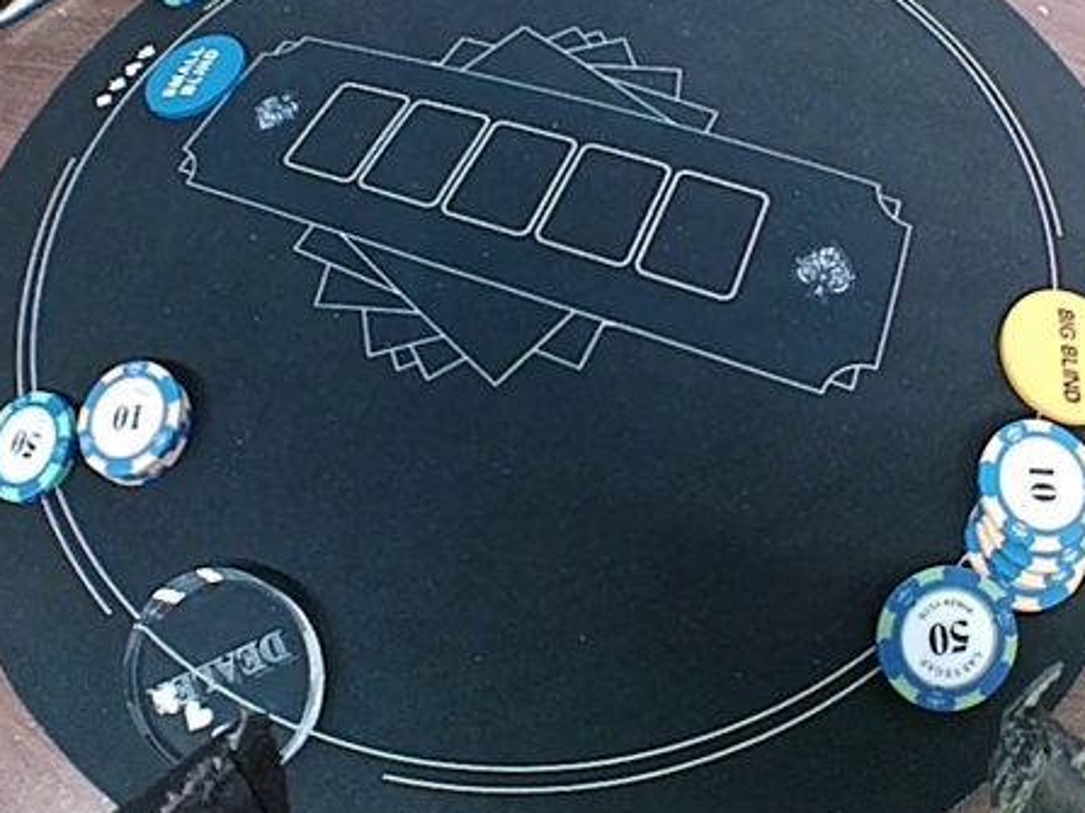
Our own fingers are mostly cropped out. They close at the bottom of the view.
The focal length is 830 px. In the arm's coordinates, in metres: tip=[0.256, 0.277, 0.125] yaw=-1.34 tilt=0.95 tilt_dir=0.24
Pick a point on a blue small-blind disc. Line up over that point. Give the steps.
Blue small-blind disc: at (192, 76)
Going straight down, the gripper lands at: (650, 775)
Error right in the picture ≈ -0.190 m
Error up in the picture ≈ 0.257 m
Picture right, in the arm's axes = (cos(yaw), sin(yaw)) = (cos(-1.34), sin(-1.34)) = (0.229, -0.973)
Picture up, in the arm's axes = (-sin(yaw), cos(yaw)) = (0.973, 0.229)
Move = error right * picture right + error up * picture up = -0.190 * (0.229, -0.973) + 0.257 * (0.973, 0.229) = (0.207, 0.244) m
Goal = tip + move = (0.256, 0.277) + (0.207, 0.244) = (0.463, 0.521) m
Distance to move = sqrt(0.207^2 + 0.244^2) = 0.320 m
Already lined up (within 0.02 m)? 0.320 >= 0.02, so no
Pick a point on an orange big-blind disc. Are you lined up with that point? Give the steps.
Orange big-blind disc: at (1064, 357)
Going straight down, the gripper lands at: (650, 775)
Error right in the picture ≈ 0.138 m
Error up in the picture ≈ 0.115 m
Picture right, in the arm's axes = (cos(yaw), sin(yaw)) = (cos(-1.34), sin(-1.34)) = (0.229, -0.973)
Picture up, in the arm's axes = (-sin(yaw), cos(yaw)) = (0.973, 0.229)
Move = error right * picture right + error up * picture up = 0.138 * (0.229, -0.973) + 0.115 * (0.973, 0.229) = (0.143, -0.108) m
Goal = tip + move = (0.256, 0.277) + (0.143, -0.108) = (0.399, 0.169) m
Distance to move = sqrt(0.143^2 + (-0.108)^2) = 0.179 m
Lined up (within 0.02 m)? 0.179 >= 0.02, so no
